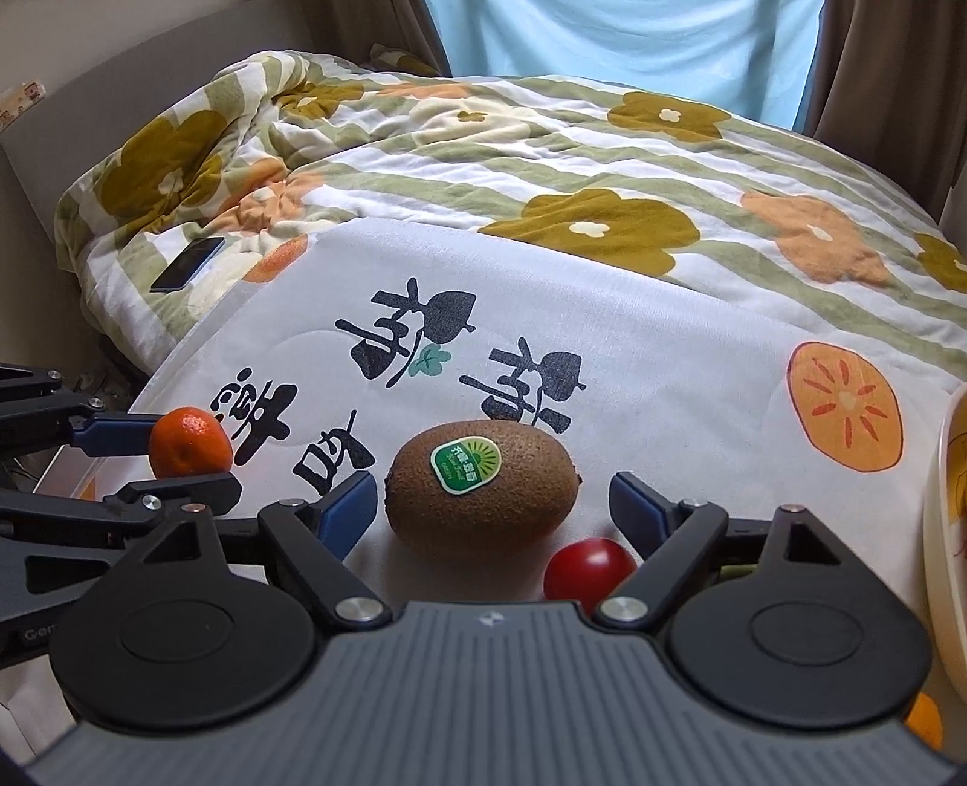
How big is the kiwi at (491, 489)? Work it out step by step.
Actual span ~ 6.1 cm
Edge pixels: (385, 489), (577, 489)
Span in the image = 577 - 385 = 192 px
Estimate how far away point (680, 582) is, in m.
0.063
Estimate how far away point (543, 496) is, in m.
0.133
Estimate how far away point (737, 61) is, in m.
0.948
